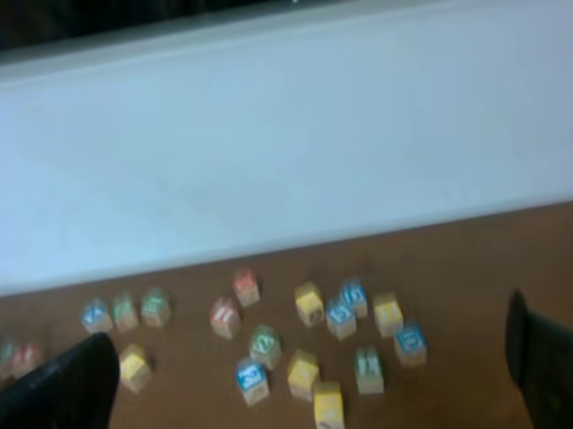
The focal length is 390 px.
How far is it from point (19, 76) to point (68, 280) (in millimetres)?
369

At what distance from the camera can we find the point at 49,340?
61.8 centimetres

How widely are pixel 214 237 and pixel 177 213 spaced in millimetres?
78

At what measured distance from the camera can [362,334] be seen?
531mm

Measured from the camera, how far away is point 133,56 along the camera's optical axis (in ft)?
1.75

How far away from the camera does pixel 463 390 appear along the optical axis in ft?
1.46

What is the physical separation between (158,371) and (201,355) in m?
0.06

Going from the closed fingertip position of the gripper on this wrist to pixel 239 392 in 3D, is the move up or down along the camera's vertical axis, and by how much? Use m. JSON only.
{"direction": "down", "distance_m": 0.190}

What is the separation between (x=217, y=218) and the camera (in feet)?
2.22

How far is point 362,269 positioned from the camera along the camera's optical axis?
63.5 cm

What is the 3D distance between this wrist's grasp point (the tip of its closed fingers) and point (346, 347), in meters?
0.45

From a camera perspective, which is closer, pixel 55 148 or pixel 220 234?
pixel 55 148

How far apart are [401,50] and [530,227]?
1.271 ft

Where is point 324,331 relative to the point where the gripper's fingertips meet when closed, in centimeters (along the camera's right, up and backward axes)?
(5.0, -13.1, -44.9)

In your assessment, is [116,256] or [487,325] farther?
[116,256]

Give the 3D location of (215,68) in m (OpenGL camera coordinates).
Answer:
(-0.099, 0.205, -0.545)

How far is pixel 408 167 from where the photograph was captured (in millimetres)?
647

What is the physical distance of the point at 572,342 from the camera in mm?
72

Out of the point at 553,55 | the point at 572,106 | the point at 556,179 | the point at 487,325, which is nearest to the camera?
the point at 487,325

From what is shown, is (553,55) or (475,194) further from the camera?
(475,194)

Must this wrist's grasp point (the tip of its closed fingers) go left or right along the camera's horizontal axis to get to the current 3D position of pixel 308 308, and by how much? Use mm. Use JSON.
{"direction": "right", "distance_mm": 29}

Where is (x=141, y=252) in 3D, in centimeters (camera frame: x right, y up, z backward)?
(-26.0, -6.8, -70.5)

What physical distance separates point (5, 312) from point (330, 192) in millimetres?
606

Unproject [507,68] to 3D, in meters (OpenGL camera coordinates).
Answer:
(0.335, 0.221, -0.568)

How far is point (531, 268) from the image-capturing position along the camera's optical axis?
58.7 centimetres

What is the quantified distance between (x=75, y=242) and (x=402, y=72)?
61.1cm

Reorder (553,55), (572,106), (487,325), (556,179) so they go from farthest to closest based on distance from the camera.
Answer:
(556,179) > (572,106) > (553,55) > (487,325)
